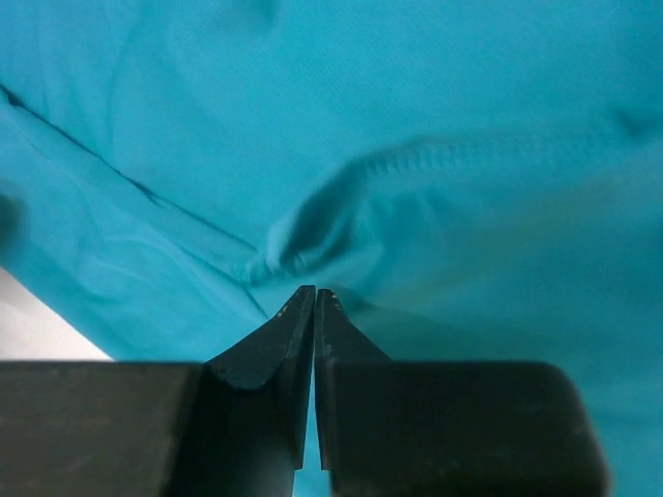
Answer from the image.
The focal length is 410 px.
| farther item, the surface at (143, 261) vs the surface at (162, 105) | The surface at (143, 261) |
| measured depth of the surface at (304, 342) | 10 cm |
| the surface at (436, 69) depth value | 14 cm |
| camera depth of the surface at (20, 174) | 27 cm |
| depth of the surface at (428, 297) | 15 cm |
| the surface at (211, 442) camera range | 5 cm |
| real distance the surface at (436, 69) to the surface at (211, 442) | 14 cm |
